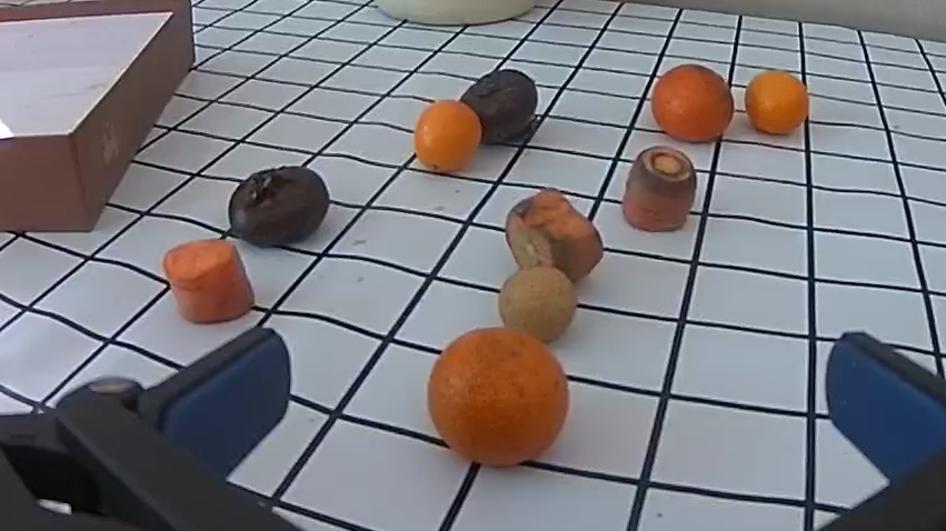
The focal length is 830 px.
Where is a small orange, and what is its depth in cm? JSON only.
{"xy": [499, 392], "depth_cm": 21.4}
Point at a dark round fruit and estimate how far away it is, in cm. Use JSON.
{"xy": [277, 207], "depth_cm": 31.7}
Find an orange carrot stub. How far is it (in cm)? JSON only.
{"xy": [208, 281], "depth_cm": 26.6}
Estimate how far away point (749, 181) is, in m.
0.391
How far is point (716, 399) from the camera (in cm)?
25.3
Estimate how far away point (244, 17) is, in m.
0.604
